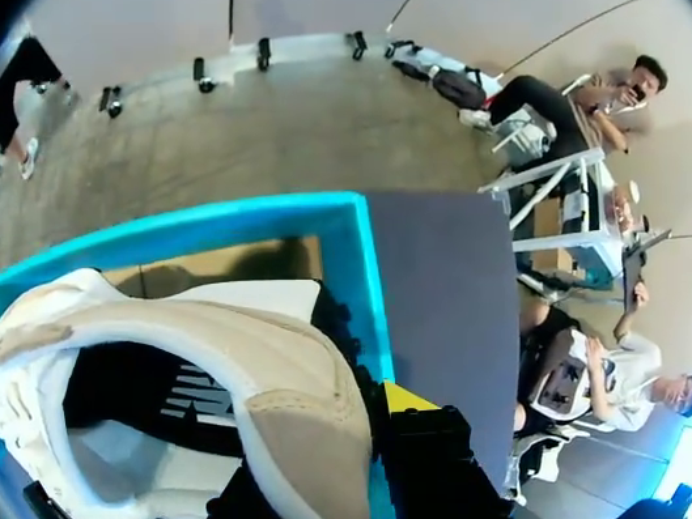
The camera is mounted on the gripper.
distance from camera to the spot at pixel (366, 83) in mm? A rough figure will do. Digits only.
1235
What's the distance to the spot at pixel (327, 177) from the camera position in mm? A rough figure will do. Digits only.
1143
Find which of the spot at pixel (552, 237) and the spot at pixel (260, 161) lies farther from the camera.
spot at pixel (260, 161)
